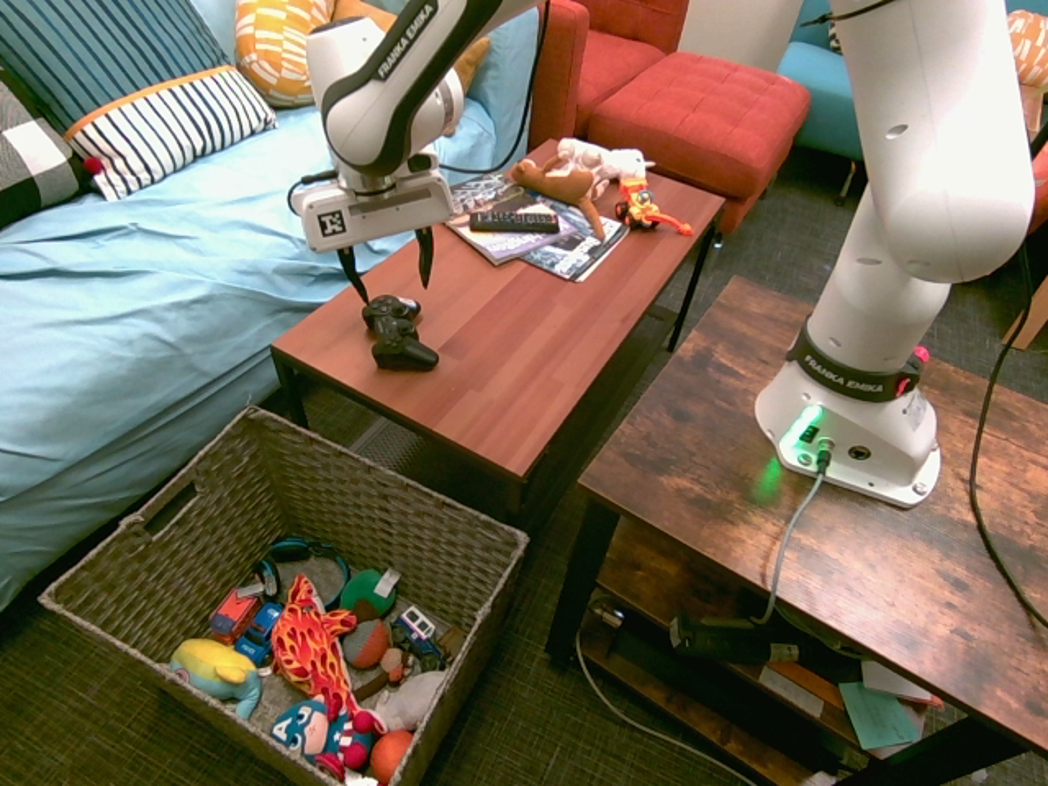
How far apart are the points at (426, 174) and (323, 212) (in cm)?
14.0
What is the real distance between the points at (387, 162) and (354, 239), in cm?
20.8
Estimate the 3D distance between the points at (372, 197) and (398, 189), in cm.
3.8
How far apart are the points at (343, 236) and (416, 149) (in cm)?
20.2
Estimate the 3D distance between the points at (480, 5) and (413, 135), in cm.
15.0
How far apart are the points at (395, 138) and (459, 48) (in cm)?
11.0
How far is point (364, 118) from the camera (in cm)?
63.3
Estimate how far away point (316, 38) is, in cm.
69.8
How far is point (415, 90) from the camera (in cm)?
60.8
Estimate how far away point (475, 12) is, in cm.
55.8
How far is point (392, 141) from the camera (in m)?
0.645
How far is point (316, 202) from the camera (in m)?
0.804
